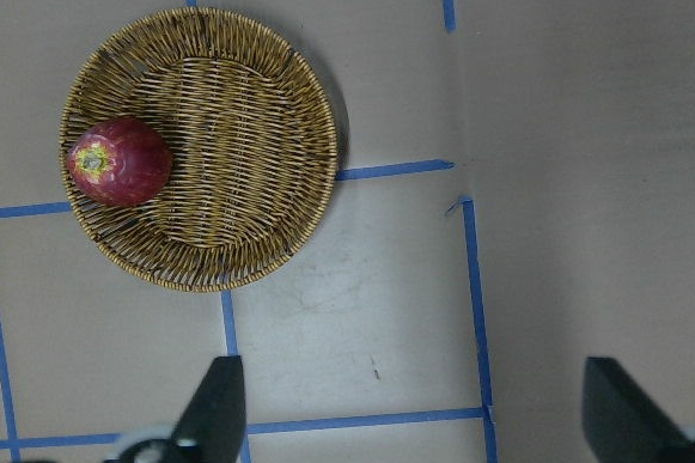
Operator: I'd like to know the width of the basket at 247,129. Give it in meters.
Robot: 0.256 meters
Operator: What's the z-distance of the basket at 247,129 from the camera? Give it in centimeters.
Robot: 52.1 centimeters
